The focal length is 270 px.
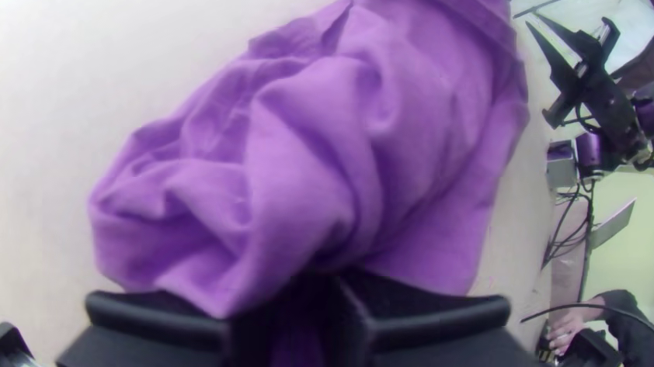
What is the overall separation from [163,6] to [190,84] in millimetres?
41

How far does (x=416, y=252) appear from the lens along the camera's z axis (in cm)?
10.9

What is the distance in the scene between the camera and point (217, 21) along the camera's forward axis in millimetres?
89

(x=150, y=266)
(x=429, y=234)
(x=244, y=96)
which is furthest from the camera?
(x=429, y=234)

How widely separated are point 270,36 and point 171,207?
3.05 inches

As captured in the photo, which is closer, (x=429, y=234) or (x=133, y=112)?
(x=133, y=112)

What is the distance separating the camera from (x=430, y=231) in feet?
0.369

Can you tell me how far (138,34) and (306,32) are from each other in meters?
0.071

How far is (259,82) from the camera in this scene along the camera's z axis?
0.293 feet

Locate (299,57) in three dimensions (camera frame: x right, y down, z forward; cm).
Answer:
(-1.0, -5.1, 10.0)

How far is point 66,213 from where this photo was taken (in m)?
0.061

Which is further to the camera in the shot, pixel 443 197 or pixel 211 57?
pixel 443 197

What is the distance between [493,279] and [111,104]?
264 mm

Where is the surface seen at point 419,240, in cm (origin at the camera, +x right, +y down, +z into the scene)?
(4.1, 2.5, 11.0)

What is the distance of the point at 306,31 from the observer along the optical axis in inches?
4.08

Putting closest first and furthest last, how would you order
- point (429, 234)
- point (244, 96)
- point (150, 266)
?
1. point (150, 266)
2. point (244, 96)
3. point (429, 234)

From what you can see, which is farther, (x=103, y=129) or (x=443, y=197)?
(x=443, y=197)

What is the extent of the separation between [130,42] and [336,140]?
88 mm

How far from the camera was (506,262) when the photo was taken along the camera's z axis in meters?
0.192

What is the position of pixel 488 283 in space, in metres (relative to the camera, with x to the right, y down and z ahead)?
(0.132, 0.077, 0.175)

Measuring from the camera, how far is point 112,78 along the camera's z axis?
0.228ft

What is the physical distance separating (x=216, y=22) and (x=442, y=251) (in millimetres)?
139

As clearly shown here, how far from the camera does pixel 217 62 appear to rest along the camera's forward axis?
8.9 centimetres
